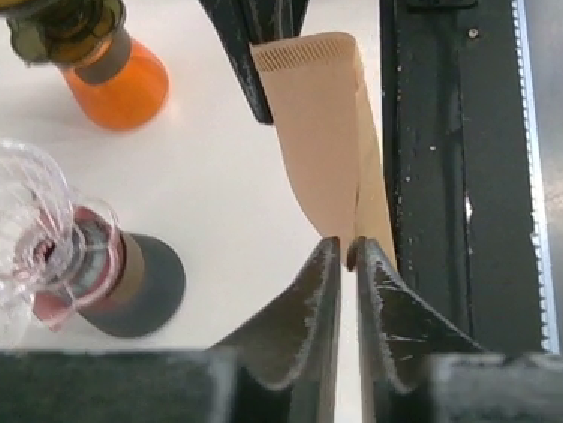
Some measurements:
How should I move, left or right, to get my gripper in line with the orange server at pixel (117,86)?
Left

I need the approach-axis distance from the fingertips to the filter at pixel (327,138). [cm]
Approx. 2.6 centimetres

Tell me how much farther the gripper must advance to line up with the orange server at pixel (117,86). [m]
Approx. 0.316 metres

